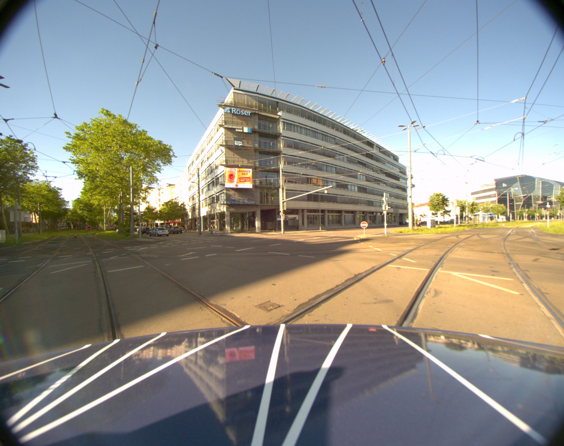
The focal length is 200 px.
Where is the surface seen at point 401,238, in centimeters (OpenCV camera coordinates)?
(1160, 130, 1936)

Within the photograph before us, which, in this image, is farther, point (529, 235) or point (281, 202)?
point (281, 202)

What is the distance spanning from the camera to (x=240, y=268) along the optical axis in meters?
7.66

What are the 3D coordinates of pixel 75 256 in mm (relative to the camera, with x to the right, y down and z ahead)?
(-12229, 1844, 11645)

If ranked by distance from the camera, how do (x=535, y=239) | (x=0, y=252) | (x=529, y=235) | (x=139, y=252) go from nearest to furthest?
(x=139, y=252), (x=0, y=252), (x=535, y=239), (x=529, y=235)

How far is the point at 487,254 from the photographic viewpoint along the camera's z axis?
32.0 feet

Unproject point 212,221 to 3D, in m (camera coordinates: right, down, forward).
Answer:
(-15.61, -0.85, 43.86)

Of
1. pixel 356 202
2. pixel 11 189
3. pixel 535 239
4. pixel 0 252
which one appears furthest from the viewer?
pixel 356 202

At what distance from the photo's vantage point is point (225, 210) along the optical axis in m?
34.4

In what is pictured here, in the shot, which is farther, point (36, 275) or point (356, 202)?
point (356, 202)

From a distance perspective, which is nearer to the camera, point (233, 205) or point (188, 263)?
point (188, 263)

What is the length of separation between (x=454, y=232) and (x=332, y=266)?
28.3 metres

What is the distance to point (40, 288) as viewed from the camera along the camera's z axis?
5.66 meters

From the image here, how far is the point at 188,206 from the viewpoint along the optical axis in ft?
222

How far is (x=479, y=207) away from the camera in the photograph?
4469 centimetres

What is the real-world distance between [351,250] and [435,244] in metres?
7.22

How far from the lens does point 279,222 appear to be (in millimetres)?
38214

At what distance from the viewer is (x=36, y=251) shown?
14.6 metres

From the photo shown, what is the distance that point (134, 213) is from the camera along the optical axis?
22.8 m

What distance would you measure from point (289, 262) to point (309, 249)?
415cm

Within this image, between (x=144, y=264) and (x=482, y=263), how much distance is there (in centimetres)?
1418

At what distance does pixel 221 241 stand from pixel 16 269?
454 inches

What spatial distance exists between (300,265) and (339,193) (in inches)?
1549
